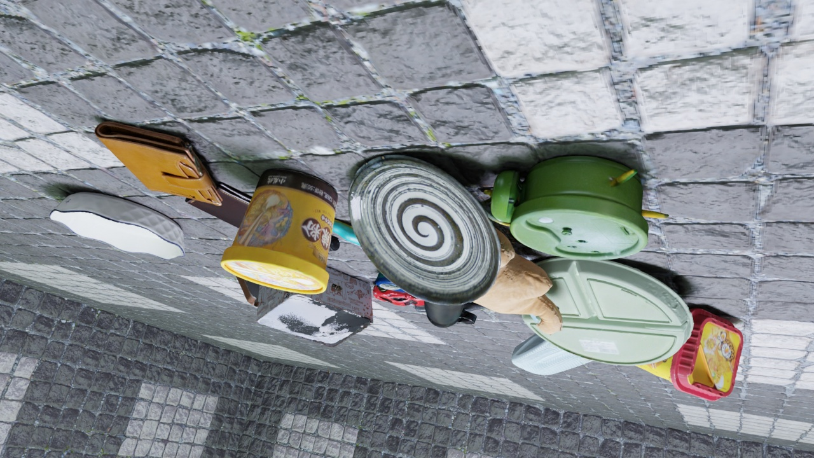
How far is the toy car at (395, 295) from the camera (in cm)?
104.6
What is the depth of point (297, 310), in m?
1.01
